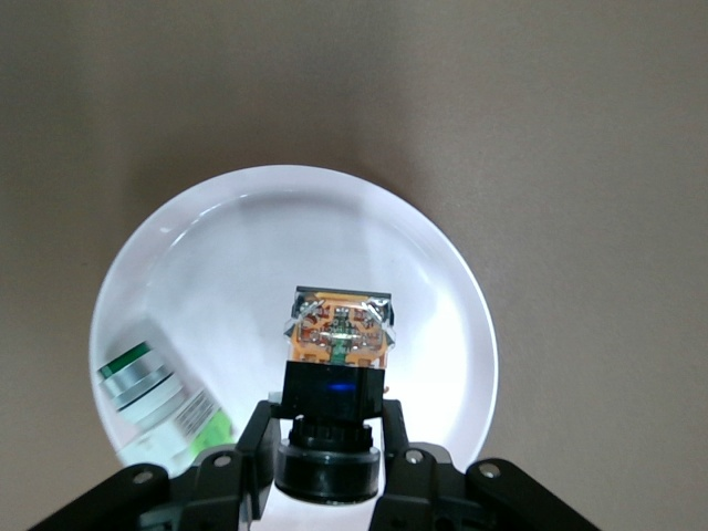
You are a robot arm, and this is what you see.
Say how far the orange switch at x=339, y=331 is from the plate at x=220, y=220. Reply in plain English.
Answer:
From the orange switch at x=339, y=331 to the plate at x=220, y=220 it is 8.9 centimeters.
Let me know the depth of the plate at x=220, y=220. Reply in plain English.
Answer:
Looking through the camera, the plate at x=220, y=220 is about 19.8 centimeters away.
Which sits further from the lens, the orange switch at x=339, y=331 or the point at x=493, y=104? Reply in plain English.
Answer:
Of the point at x=493, y=104 and the orange switch at x=339, y=331, the one with the larger depth is the point at x=493, y=104.
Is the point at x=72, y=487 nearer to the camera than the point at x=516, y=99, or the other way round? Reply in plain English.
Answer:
Looking at the point at x=516, y=99 and the point at x=72, y=487, the camera sits closer to the point at x=516, y=99.
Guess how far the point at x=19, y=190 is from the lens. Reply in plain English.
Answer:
The camera is separated from the point at x=19, y=190 by 20.4 centimeters.
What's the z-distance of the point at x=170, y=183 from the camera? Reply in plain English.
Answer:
From where the picture was taken, the point at x=170, y=183 is about 20.0 centimeters away.
